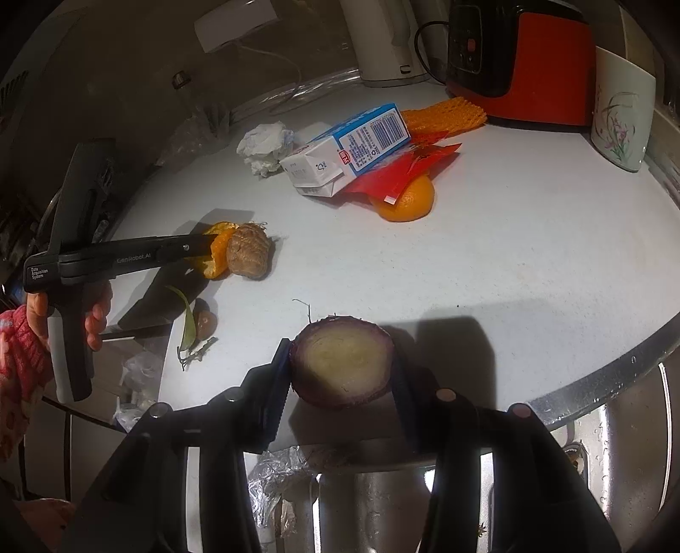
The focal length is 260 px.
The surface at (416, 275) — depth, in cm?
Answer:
Approximately 15.7 centimetres.
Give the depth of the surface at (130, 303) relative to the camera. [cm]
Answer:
Approximately 25.2 centimetres.
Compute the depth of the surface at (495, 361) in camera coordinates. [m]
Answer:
Approximately 0.114 metres.
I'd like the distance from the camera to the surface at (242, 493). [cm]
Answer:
Approximately 4.1 centimetres.
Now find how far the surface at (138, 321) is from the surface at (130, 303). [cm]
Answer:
Approximately 5.4 centimetres.
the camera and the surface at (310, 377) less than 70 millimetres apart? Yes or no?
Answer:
No.
